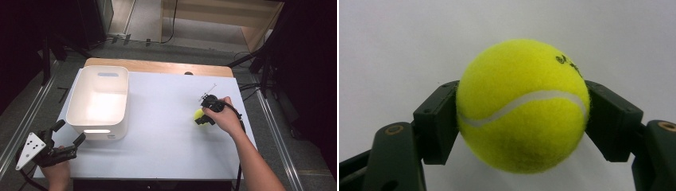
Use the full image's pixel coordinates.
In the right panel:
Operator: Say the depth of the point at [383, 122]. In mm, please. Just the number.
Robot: 139
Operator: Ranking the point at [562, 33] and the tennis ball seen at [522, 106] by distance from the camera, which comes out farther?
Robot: point at [562, 33]
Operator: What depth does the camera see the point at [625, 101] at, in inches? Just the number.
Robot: 3.0
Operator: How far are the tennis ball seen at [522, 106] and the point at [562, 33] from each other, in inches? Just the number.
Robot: 3.5
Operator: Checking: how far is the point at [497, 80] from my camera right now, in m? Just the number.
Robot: 0.068
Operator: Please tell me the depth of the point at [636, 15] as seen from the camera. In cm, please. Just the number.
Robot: 12.5
